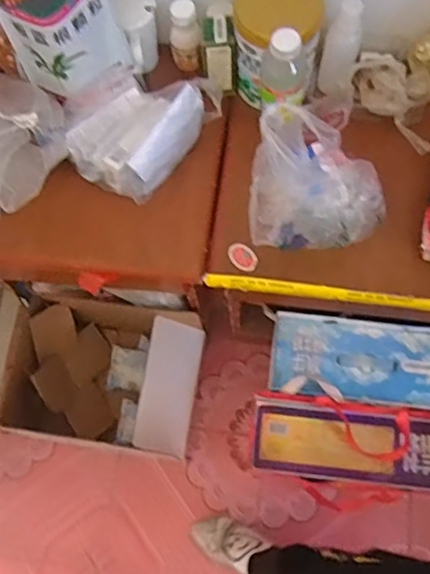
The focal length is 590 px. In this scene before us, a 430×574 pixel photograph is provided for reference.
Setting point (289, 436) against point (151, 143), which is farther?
point (289, 436)

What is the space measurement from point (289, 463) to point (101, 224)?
560 millimetres

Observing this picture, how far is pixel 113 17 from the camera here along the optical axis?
870 mm

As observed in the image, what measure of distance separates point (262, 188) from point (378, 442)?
0.568 m

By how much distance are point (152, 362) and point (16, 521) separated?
45.7 centimetres

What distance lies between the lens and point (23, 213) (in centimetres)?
94.2

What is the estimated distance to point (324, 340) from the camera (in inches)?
42.57

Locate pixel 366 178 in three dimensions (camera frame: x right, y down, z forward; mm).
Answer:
(224, -161, 869)

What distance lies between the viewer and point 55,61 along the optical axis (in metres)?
0.857

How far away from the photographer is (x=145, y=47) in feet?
3.108

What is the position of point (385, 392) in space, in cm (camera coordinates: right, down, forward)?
(30.0, 18.6, 104.1)

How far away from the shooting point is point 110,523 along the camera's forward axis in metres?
1.245

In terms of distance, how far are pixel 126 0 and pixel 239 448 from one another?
0.906 m

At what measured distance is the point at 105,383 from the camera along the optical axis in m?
1.313

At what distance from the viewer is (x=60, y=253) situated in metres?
0.949

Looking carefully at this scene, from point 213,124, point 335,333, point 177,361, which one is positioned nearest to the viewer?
point 213,124

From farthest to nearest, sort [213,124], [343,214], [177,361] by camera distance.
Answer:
1. [177,361]
2. [213,124]
3. [343,214]

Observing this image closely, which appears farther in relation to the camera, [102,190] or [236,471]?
[236,471]

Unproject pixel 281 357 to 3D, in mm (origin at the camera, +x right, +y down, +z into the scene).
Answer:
(121, 129, 1073)

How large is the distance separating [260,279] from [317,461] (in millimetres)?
408

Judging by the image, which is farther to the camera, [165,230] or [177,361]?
[177,361]

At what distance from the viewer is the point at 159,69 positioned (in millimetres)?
1048

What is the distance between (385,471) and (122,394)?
581 millimetres
